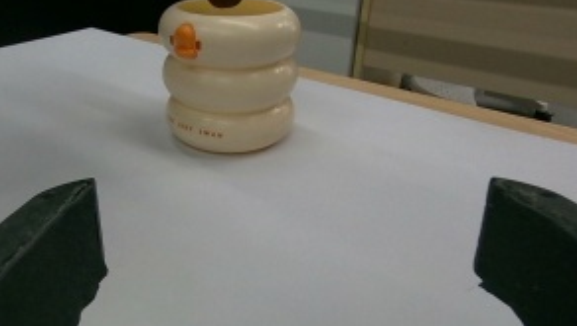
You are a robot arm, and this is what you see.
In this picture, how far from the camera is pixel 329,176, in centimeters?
30.6
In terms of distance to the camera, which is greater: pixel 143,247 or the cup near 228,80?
cup near 228,80
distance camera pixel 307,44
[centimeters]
158.6
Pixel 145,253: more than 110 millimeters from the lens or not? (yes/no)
Yes.
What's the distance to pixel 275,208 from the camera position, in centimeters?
26.8
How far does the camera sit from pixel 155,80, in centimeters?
45.7
